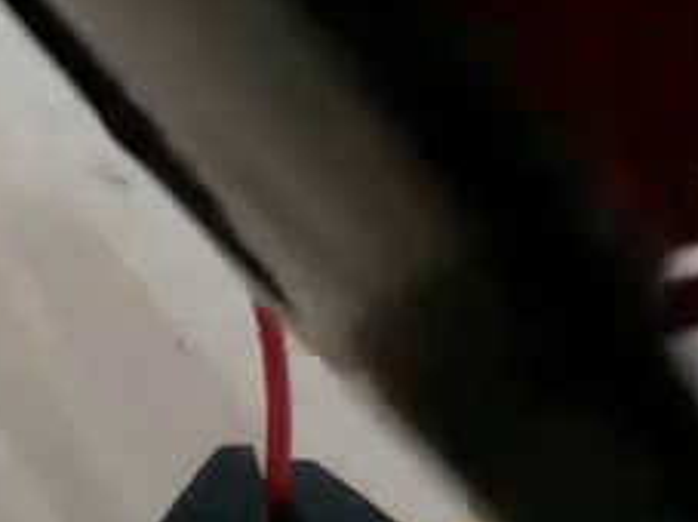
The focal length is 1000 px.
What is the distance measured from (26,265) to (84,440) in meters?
0.048

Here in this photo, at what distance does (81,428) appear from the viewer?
167 mm

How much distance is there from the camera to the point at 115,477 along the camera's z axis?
0.527 feet

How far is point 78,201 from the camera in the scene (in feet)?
0.716

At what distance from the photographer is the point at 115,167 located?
233 millimetres

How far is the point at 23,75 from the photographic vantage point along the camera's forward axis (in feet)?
0.837

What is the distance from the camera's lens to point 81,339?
184 millimetres

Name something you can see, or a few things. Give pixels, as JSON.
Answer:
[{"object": "red cord", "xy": [272, 394]}]

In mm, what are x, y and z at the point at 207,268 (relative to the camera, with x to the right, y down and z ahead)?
(-31, 2, 211)

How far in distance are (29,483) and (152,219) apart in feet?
0.262

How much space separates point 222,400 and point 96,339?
0.090 ft

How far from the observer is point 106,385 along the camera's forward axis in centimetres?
17.6

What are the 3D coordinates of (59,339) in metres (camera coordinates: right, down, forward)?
(-0.055, 0.015, 0.182)

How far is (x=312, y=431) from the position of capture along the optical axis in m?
0.182
